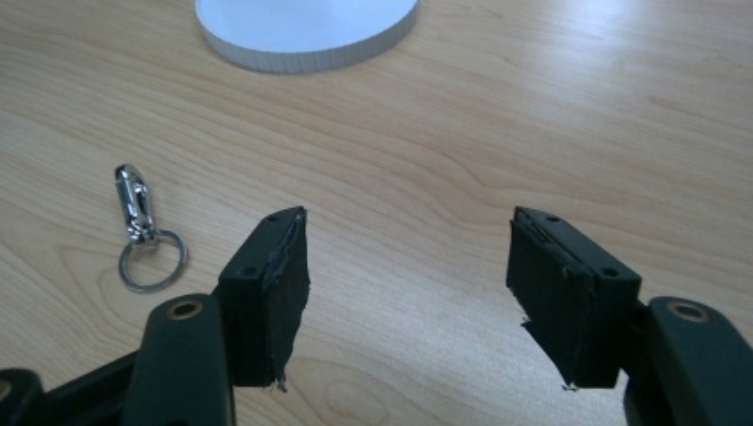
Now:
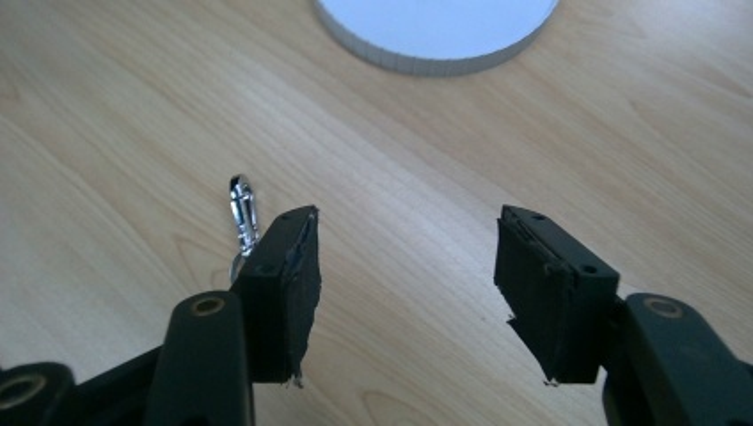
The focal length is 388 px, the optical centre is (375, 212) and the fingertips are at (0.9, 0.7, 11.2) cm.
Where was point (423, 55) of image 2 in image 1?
[305, 50]
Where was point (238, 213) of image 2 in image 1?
[122, 195]
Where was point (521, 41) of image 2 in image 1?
[396, 25]
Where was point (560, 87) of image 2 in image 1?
[439, 59]
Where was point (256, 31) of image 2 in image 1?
[154, 68]
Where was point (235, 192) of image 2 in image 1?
[121, 179]
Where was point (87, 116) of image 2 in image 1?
out of view
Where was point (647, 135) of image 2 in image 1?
[526, 78]
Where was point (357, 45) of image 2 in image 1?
[246, 56]
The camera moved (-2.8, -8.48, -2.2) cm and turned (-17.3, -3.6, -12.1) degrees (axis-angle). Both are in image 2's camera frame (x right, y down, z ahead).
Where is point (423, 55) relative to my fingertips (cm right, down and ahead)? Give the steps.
In image 1: (305, 50)
Lens distortion: small
Without the rotation = (305, 50) rotated by (17.3, 3.6, 12.1) degrees = (375, -122)
Parallax in y = -122 − 55 = -177 px
Pixels from centre = -122 − 212 = -334 px
Depth = (focal length × move down − pixels from centre × move ahead) / parallax = (388 × (-8.48) − (-334) × (-2.2)) / (-177) = (-3290.24 − 734.8) / (-177) = -4025.04 / (-177) = 22.7 cm
Right of the camera = (x − centre x) × depth / focal length = (423 − 375) × 22.7 / 388 = 2.8 cm
Down from the camera = (y − centre y) × depth / focal length = (55 − 212) × 22.7 / 388 = -9.2 cm
Offset = (right, down, depth) − fingertips = (2.8, -9.2, 22.7) − (0.9, 0.7, 11.2) = (1.9, -9.9, 11.5) cm
Is that point where the fingertips would close? no
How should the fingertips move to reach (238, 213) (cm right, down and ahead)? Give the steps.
In image 1: (122, 195)
Lens distortion: small
Without the rotation = (122, 195) rotated by (17.3, 3.6, 12.1) degrees = (159, 22)
Parallax in y = 22 − 213 = -191 px
Pixels from centre = 22 − 212 = -190 px
Depth = (focal length × move down − pixels from centre × move ahead) / parallax = (388 × (-8.48) − (-190) × (-2.2)) / (-191) = (-3290.24 − 418) / (-191) = -3708.24 / (-191) = 19.4 cm
Right of the camera = (x − centre x) × depth / focal length = (238 − 375) × 19.4 / 388 = -6.8 cm
Down from the camera = (y − centre y) × depth / focal length = (213 − 212) × 19.4 / 388 = 0.0 cm
Offset = (right, down, depth) − fingertips = (-6.8, 0.0, 19.4) − (0.9, 0.7, 11.2) = (-7.7, -0.7, 8.2) cm
Is that point where the fingertips would close? no
